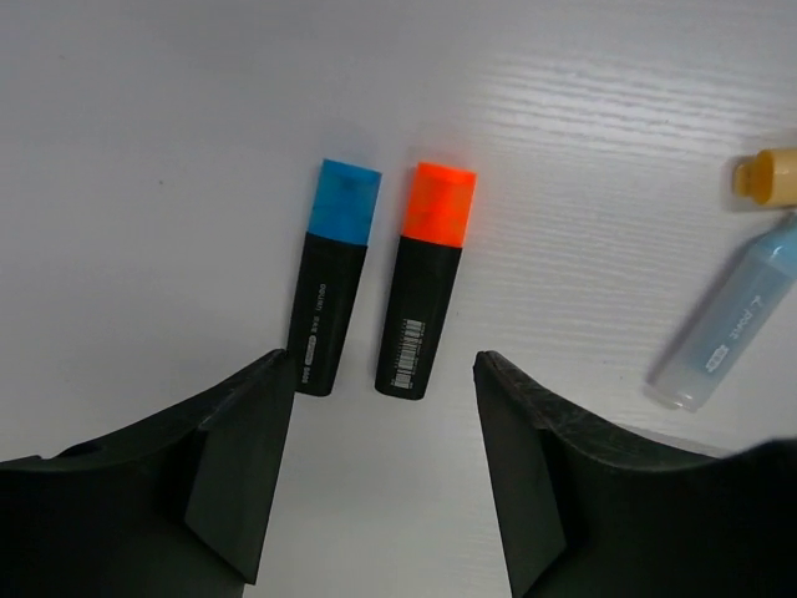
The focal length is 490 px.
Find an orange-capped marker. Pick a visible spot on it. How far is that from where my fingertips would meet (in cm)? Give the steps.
Where the fingertips would meet: at (382, 359), depth ~ 14.9 cm
Orange-capped marker: at (441, 196), depth ~ 20.4 cm
Ahead = object depth - fingertip depth = 20.4 - 14.9 = 5.5 cm
Right of the fingertips ~ 2.2 cm
Down from the fingertips ~ -6.2 cm
Distance = sqrt(ahead**2 + right**2 + down**2) = sqrt(5.5**2 + 2.2**2 + (-6.2)**2) = 8.6 cm
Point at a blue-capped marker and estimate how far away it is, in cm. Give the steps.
Position in the image: (336, 239)
Edge pixels: (303, 391), (353, 166)
Apparent span = sqrt((353 - 303)**2 + (391 - 166)**2) = 230 px
Real span ~ 10.2 cm
Distance = focal length * real span / apparent span = 490 * 10.2 / 230 = 21.7 cm
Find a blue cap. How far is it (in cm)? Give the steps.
Position in the image: (344, 204)
Edge pixels: (336, 239), (352, 166)
Apparent span = sqrt((352 - 336)**2 + (239 - 166)**2) = 75 px
Real span ~ 3.1 cm
Distance = focal length * real span / apparent span = 490 * 3.1 / 75 = 20.3 cm
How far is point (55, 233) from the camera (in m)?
0.224
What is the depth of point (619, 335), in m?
0.227
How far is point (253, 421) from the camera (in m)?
0.107
